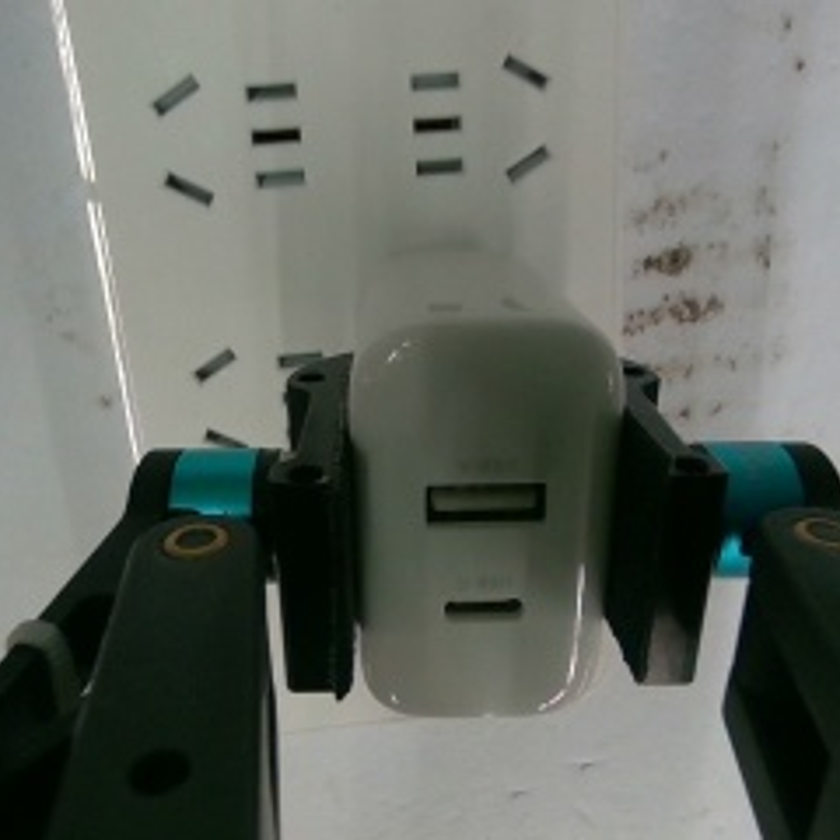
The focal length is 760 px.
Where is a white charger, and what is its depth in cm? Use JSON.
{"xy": [488, 376], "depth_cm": 8.4}
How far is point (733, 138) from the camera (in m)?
0.152
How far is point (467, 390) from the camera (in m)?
0.085
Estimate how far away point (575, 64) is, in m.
0.118
